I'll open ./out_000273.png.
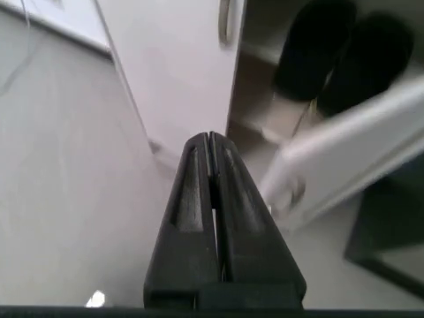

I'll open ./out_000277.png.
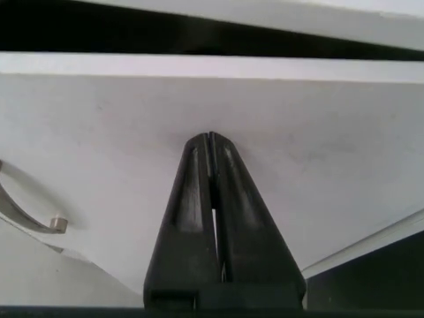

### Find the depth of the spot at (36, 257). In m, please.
0.790

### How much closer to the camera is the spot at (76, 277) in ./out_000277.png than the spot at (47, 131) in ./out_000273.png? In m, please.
0.271

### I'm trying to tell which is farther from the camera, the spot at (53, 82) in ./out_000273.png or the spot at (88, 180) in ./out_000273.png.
spot at (53, 82) in ./out_000273.png

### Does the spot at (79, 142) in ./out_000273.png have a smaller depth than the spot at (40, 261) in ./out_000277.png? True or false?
false

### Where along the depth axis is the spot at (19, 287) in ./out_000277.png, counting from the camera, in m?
0.750

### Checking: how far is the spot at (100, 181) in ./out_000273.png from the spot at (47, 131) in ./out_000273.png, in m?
0.319

